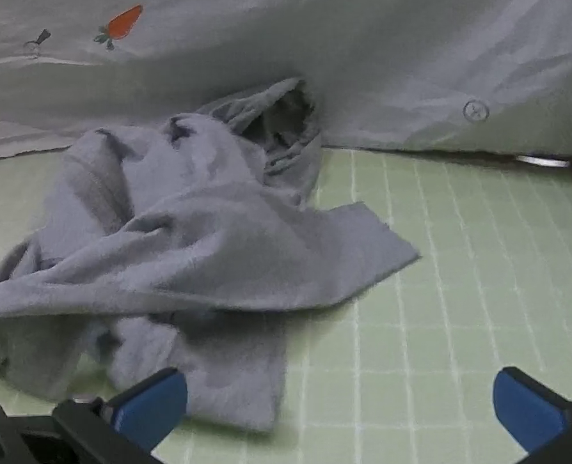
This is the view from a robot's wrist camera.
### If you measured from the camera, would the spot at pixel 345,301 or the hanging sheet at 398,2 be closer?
The nearer one is the spot at pixel 345,301.

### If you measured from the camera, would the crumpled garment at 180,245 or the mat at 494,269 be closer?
The nearer one is the crumpled garment.

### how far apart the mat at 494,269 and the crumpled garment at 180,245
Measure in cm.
approx 28.8 cm

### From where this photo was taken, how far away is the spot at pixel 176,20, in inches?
The depth is 20.0 in.

